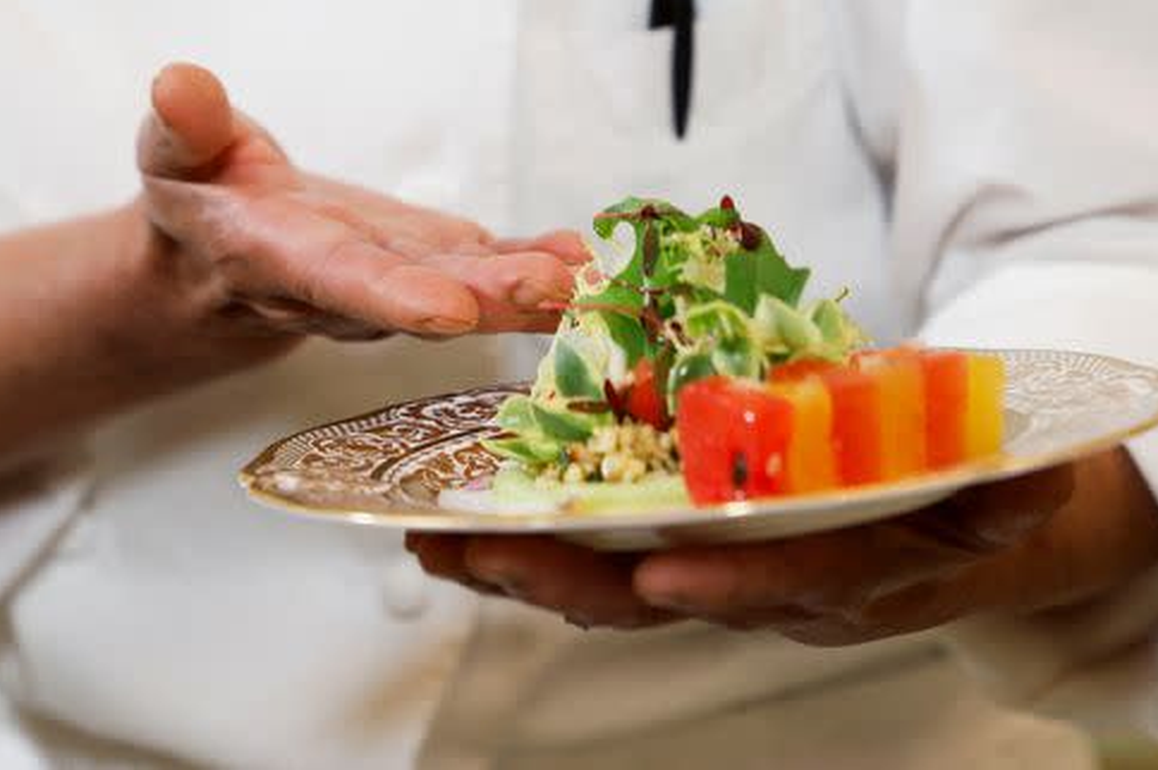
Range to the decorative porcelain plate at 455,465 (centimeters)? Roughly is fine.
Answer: 102 centimeters
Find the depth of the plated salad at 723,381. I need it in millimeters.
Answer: 965 millimeters
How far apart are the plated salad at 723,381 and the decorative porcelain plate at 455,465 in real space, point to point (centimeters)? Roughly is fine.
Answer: 10 centimeters
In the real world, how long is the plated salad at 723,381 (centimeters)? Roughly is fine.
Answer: 14 centimeters
